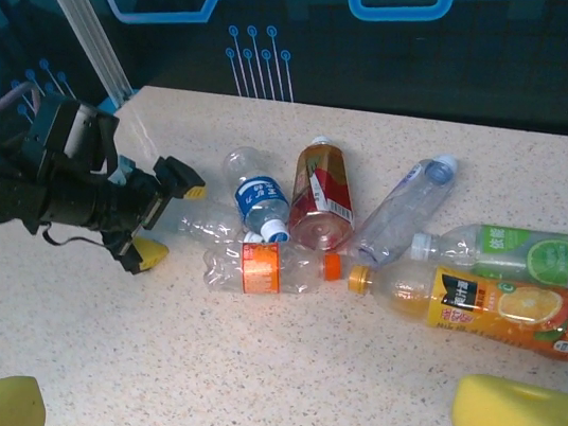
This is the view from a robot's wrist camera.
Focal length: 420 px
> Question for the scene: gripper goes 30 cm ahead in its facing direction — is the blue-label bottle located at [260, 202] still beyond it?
yes
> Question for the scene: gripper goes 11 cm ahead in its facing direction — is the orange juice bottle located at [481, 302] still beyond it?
yes
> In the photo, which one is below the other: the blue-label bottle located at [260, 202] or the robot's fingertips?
the robot's fingertips
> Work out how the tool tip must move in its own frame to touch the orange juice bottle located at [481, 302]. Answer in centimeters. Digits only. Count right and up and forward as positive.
21.4, -13.9, 24.0
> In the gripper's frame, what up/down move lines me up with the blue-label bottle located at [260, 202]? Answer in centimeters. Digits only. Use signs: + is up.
-11.0
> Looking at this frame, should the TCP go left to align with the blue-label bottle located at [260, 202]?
no
